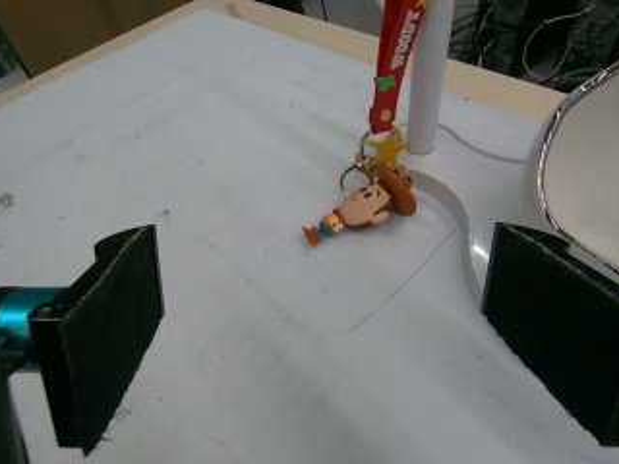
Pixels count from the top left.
1. Which sits further from the lens, the post or point (594, 345)?
The post.
2. I need to know which is nearer the camera, point (347, 134) or the strap.
The strap.
